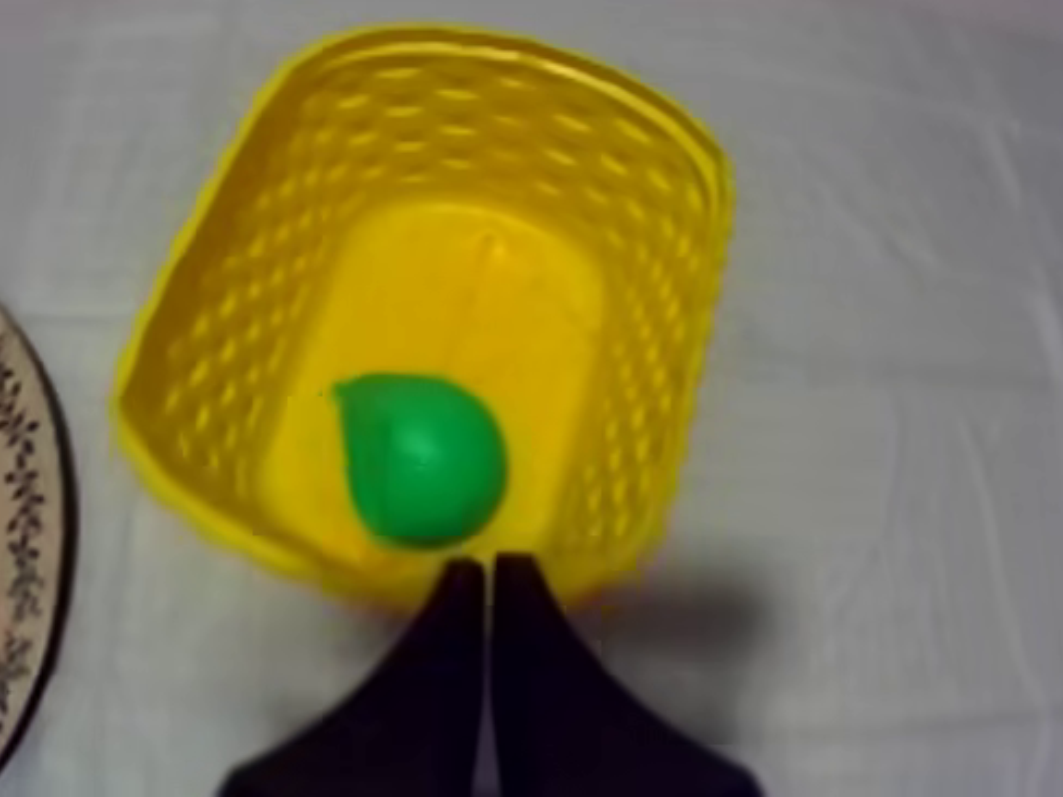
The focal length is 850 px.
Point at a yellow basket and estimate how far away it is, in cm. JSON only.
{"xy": [458, 227], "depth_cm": 39.4}
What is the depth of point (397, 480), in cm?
32.0
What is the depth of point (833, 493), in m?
0.362
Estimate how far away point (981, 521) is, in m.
0.361
